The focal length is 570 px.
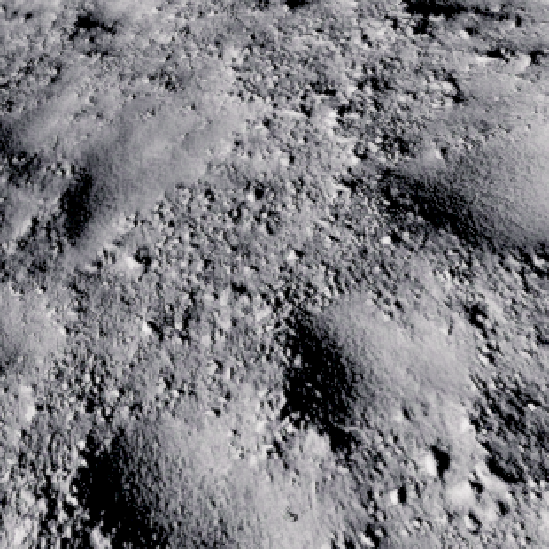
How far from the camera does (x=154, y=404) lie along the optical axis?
273cm

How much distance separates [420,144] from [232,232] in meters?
1.26

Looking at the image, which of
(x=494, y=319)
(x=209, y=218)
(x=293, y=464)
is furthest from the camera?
(x=209, y=218)

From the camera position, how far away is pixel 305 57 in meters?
4.56

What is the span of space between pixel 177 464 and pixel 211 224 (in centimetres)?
154

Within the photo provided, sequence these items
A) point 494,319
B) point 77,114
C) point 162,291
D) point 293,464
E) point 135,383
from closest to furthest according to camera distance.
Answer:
point 293,464 → point 494,319 → point 135,383 → point 162,291 → point 77,114

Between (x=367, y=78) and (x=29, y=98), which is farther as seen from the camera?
(x=29, y=98)

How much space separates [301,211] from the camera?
11.1ft

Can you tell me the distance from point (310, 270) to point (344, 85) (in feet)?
5.74

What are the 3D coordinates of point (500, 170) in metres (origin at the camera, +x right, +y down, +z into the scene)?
(1.21, -0.57, 3.17)

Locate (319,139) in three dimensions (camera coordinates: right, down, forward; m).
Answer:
(0.29, -0.92, 3.80)

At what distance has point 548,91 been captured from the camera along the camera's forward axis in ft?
11.4

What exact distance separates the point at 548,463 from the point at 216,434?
1304 mm

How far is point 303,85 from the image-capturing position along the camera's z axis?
4290 millimetres

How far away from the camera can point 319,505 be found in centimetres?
225

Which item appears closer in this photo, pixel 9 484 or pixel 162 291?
pixel 9 484

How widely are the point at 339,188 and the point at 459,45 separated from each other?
1.57m

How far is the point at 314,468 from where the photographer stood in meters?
2.35

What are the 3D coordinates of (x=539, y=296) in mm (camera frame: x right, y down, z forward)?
(1156, 91, 2610)

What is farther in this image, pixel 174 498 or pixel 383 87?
pixel 383 87

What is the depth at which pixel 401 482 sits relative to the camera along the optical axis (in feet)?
7.34

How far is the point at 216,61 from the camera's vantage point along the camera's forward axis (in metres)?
4.97

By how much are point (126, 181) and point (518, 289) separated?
2.71m
